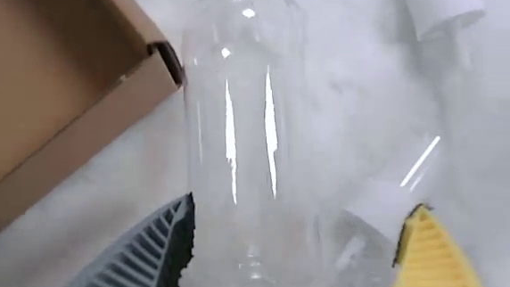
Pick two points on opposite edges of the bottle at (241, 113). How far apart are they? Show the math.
Physical size: about 4.6 cm
Edge pixels: (187, 117), (297, 110)
Size in pixels = sqrt((297 - 187)^2 + (117 - 110)^2) = 110 px
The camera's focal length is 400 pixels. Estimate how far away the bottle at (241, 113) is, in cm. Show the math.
Distance from the camera = focal length * physical size / size in pixels = 400 * 4.6 / 110 = 16.7 cm
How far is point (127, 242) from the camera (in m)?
0.10
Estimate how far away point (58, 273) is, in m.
0.16
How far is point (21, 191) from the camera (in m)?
0.14
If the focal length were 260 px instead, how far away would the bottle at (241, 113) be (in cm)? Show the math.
Distance from the camera = focal length * physical size / size in pixels = 260 * 4.6 / 110 = 10.9 cm
